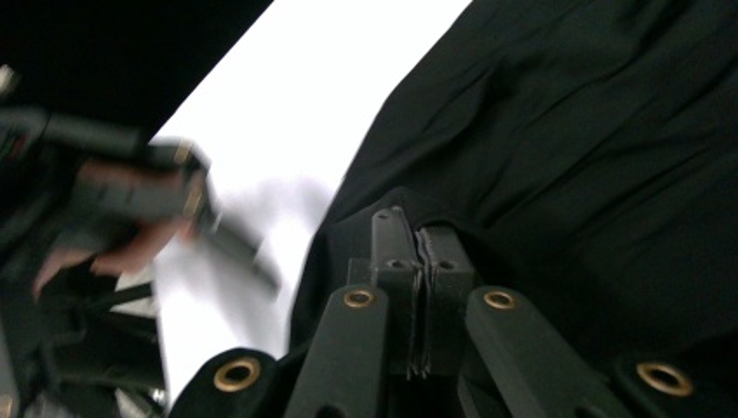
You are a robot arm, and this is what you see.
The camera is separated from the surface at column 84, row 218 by 15 centimeters.
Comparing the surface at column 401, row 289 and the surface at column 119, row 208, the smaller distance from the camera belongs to the surface at column 401, row 289.
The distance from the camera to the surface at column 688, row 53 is 14 centimeters.
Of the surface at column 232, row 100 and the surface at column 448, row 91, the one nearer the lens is the surface at column 448, row 91.
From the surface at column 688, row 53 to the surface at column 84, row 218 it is 24 centimeters.
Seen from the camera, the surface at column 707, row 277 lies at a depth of 11 centimeters.
